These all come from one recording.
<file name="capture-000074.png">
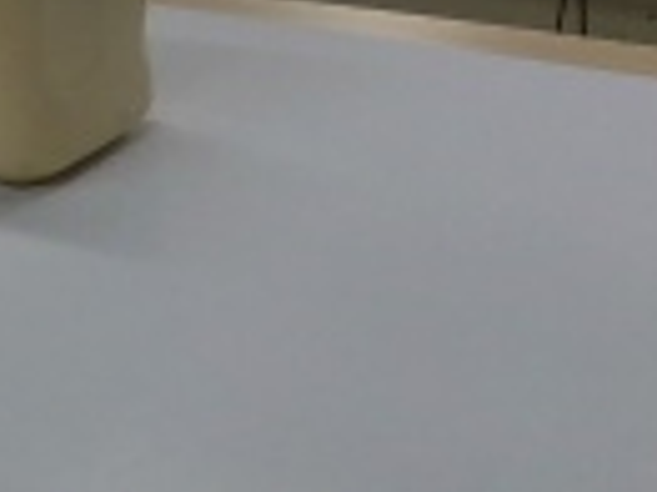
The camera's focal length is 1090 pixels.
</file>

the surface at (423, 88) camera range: 45.4 cm
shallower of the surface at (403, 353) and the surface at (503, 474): The surface at (503, 474)
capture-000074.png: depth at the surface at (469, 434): 25.8 cm
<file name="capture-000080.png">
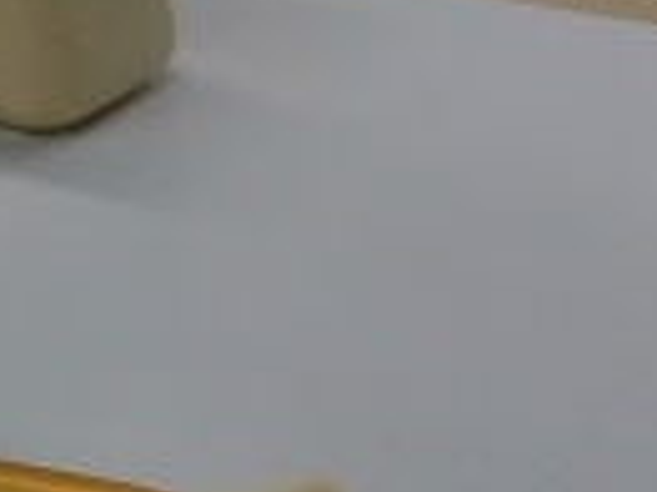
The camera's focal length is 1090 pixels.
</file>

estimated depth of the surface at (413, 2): 48.3 cm
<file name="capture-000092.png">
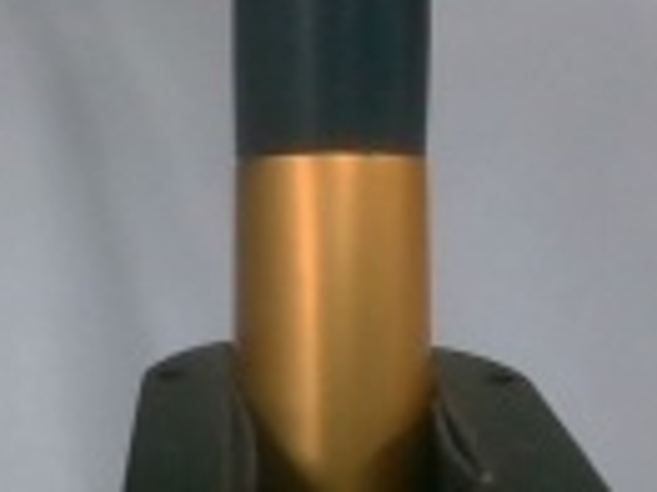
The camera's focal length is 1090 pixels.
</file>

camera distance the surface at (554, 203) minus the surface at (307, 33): 15.8 cm
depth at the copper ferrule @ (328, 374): 7.8 cm
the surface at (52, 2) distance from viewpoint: 28.3 cm
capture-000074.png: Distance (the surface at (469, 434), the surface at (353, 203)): 12.5 cm
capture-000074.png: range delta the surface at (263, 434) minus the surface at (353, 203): -10.8 cm
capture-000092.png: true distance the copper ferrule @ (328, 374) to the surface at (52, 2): 22.8 cm
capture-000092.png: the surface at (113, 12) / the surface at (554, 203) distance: 12.1 cm
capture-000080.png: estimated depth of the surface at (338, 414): 24.6 cm
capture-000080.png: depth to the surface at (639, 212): 32.4 cm
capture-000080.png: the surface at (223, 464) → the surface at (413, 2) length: 29.8 cm
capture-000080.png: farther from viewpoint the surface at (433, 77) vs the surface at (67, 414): The surface at (433, 77)
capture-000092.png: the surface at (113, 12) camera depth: 27.9 cm
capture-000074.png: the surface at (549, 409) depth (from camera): 26.8 cm
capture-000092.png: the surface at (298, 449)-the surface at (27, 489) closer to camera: The surface at (298, 449)
